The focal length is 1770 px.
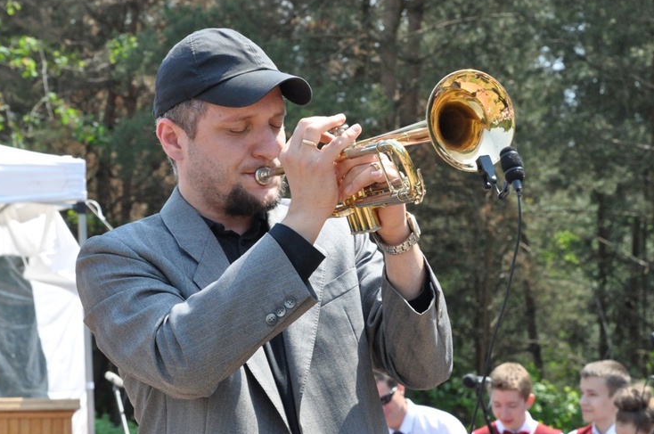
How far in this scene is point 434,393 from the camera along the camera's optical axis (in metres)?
29.1

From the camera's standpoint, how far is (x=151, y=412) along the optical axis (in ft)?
15.5

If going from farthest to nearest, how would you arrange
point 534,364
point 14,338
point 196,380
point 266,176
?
point 534,364 > point 14,338 > point 266,176 > point 196,380

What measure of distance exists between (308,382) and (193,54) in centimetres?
98

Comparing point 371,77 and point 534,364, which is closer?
point 371,77

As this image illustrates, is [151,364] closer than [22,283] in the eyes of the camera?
Yes

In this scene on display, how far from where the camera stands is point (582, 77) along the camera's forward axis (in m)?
30.1

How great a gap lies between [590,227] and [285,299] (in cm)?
3567

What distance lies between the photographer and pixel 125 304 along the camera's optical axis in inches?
179

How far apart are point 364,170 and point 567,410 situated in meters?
22.4

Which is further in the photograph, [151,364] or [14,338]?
[14,338]

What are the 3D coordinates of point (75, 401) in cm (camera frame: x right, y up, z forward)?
(-164, -120, 1154)

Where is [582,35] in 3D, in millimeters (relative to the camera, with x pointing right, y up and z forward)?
(4094, 2915, 28398)

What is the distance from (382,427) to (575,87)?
25.7 m

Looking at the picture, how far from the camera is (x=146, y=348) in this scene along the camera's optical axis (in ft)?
14.2

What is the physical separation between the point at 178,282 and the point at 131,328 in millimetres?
282

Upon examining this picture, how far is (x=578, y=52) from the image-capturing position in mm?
29570

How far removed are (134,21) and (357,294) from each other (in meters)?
33.7

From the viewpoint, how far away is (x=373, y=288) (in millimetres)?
5301

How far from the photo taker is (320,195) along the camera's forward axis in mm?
4383

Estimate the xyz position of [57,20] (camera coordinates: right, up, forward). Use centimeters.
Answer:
(-548, 398, 3596)

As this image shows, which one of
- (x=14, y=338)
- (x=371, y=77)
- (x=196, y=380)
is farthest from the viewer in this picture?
(x=371, y=77)

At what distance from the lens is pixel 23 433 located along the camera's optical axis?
11.1 meters
